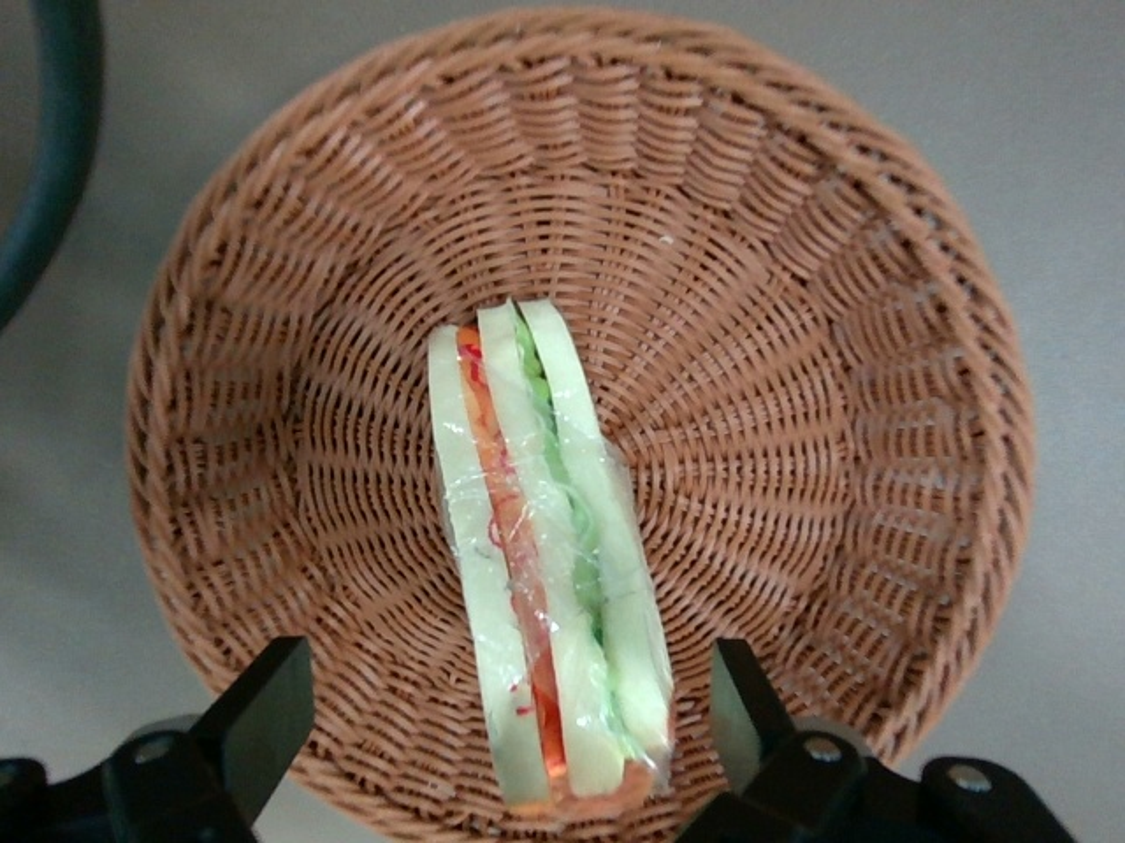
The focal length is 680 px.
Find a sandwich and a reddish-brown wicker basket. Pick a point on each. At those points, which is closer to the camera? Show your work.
Sandwich: at (544, 580), depth: about 17.8 cm
Reddish-brown wicker basket: at (827, 404), depth: about 24.7 cm
Compare the depths: 17.8 < 24.7
Closer to the camera: sandwich
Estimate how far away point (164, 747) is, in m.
0.105
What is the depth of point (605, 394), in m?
0.252
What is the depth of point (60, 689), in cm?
31.4
